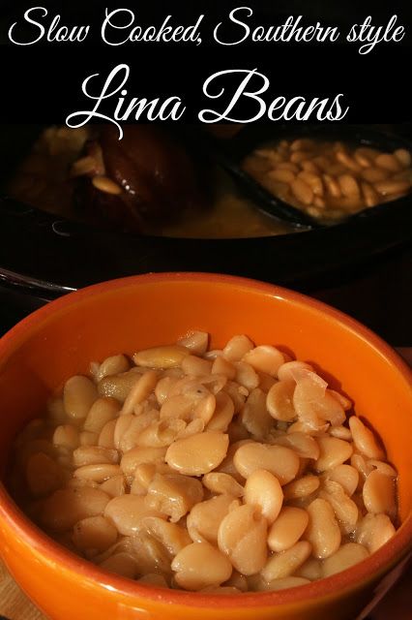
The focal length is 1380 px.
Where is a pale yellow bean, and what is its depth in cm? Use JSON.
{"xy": [244, 539], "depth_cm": 44.2}
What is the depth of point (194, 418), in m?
0.478
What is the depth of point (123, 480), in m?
0.467
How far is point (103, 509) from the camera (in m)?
0.457
